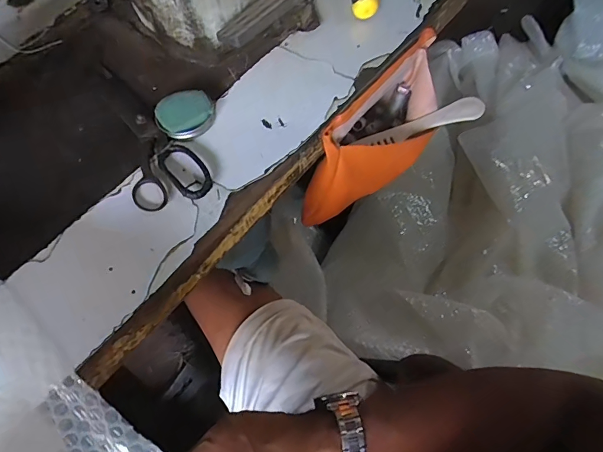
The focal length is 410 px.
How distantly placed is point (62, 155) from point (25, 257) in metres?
0.103

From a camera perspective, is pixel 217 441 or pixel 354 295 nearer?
pixel 217 441

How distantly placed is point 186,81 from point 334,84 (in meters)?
0.151

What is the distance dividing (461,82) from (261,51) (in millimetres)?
866

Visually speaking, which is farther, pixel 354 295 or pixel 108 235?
pixel 354 295

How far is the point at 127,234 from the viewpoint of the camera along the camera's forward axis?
13.83 inches

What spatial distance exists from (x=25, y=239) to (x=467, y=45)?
1.062 meters

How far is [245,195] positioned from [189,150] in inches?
2.63

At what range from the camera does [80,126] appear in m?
0.395

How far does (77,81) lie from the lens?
1.355 ft

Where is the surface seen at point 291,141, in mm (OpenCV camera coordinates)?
(-10, -81, 396)

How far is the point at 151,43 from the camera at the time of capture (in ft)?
1.457

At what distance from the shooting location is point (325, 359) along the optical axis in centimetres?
50.2

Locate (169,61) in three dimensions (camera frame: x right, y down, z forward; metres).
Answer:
(-0.139, -0.174, 0.435)

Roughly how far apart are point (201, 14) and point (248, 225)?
0.650ft

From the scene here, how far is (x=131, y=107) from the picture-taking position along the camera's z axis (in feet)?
1.325

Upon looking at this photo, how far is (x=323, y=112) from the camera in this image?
41.0 cm

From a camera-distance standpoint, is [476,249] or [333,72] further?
[476,249]

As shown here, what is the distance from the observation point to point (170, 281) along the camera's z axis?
343mm

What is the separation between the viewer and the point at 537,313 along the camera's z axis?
0.805 m

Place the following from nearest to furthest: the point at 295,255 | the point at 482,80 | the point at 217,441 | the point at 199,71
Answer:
1. the point at 217,441
2. the point at 199,71
3. the point at 295,255
4. the point at 482,80

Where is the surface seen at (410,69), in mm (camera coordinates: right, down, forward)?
(139, -199, 524)

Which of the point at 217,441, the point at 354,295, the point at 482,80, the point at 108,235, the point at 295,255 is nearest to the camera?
the point at 217,441
